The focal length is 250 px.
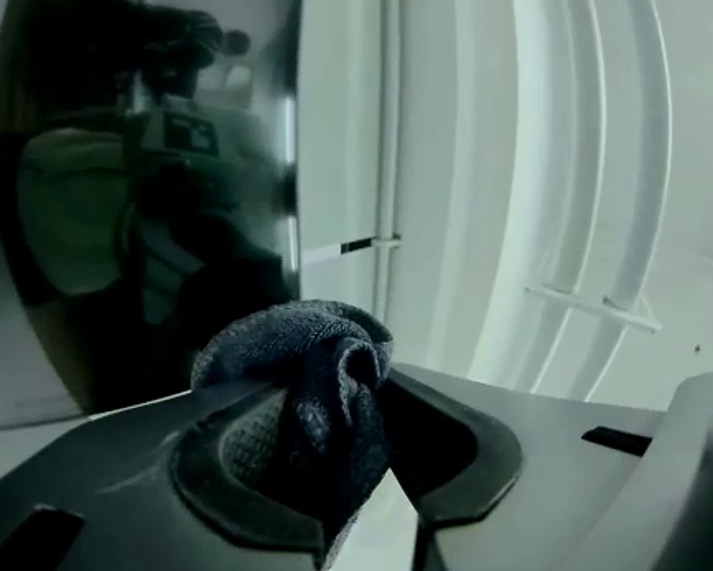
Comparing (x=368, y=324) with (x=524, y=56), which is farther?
(x=524, y=56)

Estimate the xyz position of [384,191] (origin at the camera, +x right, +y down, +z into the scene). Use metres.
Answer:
(0.090, -0.289, 0.732)

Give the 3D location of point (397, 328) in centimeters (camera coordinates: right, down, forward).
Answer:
(15.4, 16.2, 93.7)

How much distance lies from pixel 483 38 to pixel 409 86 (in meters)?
0.34

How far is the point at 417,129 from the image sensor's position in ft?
2.08

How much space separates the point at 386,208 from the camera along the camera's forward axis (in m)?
0.75

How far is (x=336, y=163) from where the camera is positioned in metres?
0.60

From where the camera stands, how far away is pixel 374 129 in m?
0.64

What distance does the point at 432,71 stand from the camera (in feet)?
1.74

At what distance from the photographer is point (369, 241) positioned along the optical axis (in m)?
0.79

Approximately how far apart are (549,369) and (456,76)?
99.4cm

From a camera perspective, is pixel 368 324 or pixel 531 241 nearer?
pixel 368 324

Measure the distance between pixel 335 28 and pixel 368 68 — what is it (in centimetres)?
14.7

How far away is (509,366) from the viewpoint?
2.896 ft

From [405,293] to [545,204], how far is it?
0.55m

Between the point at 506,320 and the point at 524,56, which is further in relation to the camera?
the point at 506,320

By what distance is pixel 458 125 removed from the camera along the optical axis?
55.6 cm
